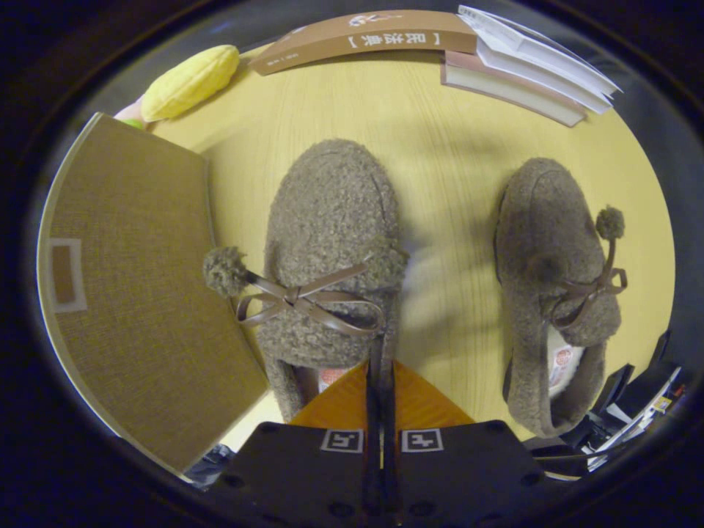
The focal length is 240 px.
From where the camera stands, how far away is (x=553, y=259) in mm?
91

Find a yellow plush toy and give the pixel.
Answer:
[190, 81]

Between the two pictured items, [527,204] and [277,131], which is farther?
[277,131]

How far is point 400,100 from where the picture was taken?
17.8 centimetres

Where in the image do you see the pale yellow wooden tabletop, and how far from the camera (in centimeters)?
(449, 154), 17.0 centimeters

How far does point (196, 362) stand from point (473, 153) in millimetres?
276

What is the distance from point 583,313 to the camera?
73mm

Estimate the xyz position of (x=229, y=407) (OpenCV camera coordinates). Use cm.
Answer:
(-9.0, 11.0, 12.1)

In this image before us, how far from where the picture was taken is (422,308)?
16.6cm

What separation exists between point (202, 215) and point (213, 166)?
0.073 meters

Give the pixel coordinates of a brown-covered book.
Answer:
(358,40)

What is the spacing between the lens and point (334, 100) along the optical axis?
0.616 feet

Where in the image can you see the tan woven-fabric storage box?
[138, 286]

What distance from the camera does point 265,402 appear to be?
7.26 inches

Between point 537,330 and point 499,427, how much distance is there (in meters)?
0.071

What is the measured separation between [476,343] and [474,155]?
0.584 feet

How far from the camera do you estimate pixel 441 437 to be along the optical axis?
5.4cm

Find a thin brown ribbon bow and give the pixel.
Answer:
(303, 299)

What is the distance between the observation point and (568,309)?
3.10 inches

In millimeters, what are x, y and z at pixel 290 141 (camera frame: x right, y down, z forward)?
(-61, -130, 191)

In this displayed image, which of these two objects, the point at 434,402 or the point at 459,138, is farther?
the point at 459,138

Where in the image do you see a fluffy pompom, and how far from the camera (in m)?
(226, 270), 0.087 m

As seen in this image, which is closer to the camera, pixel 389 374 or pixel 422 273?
pixel 389 374
